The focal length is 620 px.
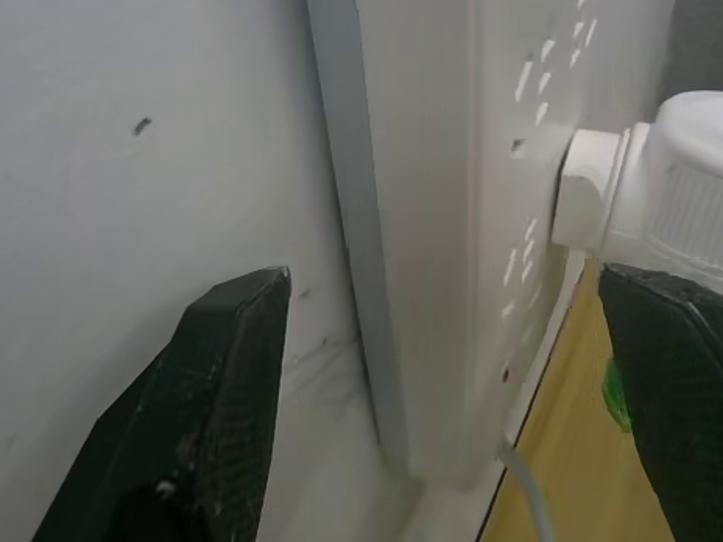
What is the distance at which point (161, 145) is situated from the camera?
83 mm

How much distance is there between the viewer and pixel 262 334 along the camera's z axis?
8.1cm

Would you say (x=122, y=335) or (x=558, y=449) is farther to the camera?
(x=558, y=449)

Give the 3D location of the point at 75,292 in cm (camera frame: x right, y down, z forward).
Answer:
(-3.6, 0.3, 8.0)

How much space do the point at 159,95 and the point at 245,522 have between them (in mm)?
54

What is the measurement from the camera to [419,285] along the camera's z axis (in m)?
0.117

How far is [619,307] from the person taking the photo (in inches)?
3.57

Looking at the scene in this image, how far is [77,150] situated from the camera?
7.3cm

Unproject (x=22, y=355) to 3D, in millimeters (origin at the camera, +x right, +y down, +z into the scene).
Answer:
(-41, 10, 77)

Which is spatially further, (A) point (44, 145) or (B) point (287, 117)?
(B) point (287, 117)

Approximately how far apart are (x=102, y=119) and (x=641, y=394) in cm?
7.8

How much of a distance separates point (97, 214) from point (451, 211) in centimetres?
5.4

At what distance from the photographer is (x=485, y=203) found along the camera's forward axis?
0.104m

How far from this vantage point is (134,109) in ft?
0.254

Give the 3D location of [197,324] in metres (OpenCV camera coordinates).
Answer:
(-0.019, 0.006, 0.074)

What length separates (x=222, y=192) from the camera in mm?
93

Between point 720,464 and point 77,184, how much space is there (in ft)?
0.261

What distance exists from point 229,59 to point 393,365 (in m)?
0.076

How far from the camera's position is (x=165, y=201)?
0.086 m

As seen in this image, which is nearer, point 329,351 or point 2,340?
point 2,340

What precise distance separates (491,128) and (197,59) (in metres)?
0.046

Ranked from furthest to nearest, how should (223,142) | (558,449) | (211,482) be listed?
(558,449) > (223,142) > (211,482)

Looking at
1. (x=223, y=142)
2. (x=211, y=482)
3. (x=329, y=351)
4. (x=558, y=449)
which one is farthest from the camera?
(x=558, y=449)
